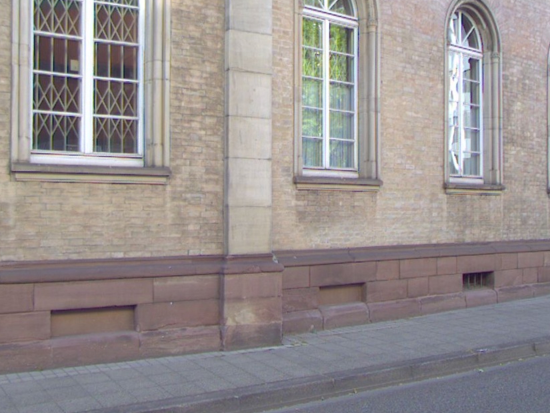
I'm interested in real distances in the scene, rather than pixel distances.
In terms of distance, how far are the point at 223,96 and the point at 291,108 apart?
1239mm

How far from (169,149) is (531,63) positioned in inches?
297

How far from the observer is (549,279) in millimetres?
11665

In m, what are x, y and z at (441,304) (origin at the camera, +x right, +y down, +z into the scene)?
(2.38, 1.36, 9.68)

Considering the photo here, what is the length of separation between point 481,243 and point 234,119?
530 centimetres

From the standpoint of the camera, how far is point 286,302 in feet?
25.3

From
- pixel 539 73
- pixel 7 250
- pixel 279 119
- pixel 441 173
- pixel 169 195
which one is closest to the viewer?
pixel 7 250

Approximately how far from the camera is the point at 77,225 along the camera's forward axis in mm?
6147

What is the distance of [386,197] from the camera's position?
9.10m

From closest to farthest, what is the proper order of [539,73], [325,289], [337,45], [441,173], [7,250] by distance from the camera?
[7,250]
[325,289]
[337,45]
[441,173]
[539,73]

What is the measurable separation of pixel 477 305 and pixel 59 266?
20.3 feet

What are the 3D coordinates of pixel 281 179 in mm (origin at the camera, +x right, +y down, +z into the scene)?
(74, -301, 7786)

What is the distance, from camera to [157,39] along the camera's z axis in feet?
21.5

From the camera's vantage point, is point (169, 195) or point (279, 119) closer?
point (169, 195)

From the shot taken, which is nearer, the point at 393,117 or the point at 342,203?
the point at 342,203

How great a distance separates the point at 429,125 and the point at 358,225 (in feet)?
6.71

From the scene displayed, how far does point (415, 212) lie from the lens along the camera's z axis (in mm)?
9478

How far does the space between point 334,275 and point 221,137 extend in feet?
7.76

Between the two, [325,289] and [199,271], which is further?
[325,289]

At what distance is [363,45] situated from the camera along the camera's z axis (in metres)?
8.82

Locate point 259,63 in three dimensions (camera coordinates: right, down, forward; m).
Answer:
(-0.18, -1.49, 7.10)

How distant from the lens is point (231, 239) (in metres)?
6.92

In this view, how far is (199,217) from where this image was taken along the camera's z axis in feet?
22.3
